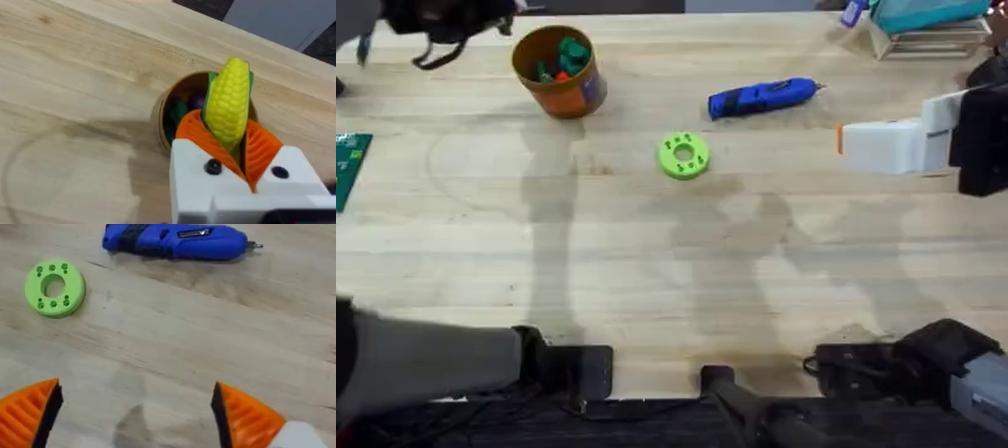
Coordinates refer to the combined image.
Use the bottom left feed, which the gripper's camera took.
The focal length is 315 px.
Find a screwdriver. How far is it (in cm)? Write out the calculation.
Location: (177, 239)
Edge pixels: (103, 236), (257, 244)
Span in the image = √((257 - 103)² + (244 - 236)²) = 154 px
Actual span ≈ 22.8 cm
Distance from the camera = focal length · actual span / span in the image = 315 · 22.8 / 154 = 46.6 cm
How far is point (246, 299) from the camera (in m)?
0.458
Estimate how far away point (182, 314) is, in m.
0.464
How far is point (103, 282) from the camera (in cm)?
48.5
